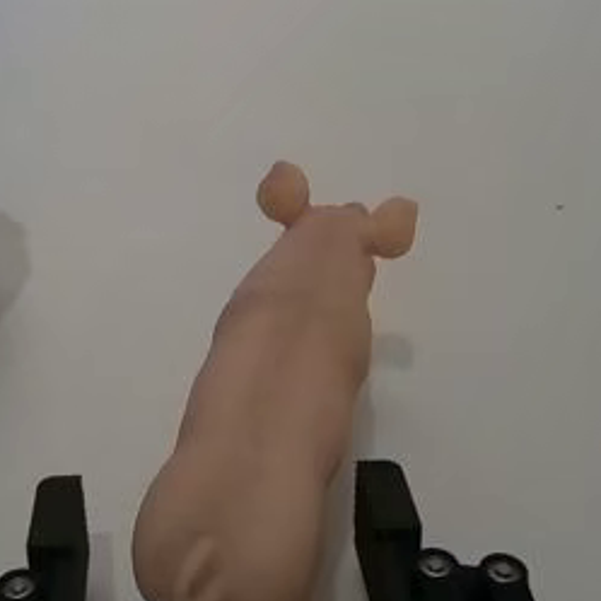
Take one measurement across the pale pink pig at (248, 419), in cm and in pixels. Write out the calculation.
True span ≈ 2.9 cm
Edge pixels: (189, 401), (346, 449)
Span in pixels = √((346 − 189)² + (449 − 401)²) = 164 px
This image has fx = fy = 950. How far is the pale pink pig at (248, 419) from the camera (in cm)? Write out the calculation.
Distance from the camera = focal length × true span ÷ span in pixels = 950 × 2.9 ÷ 164 = 16.8 cm
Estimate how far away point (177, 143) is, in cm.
25.1
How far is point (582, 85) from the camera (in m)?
0.26
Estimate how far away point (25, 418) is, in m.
0.20
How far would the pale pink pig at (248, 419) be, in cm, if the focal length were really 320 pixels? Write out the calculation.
Distance from the camera = focal length × true span ÷ span in pixels = 320 × 2.9 ÷ 164 = 5.7 cm
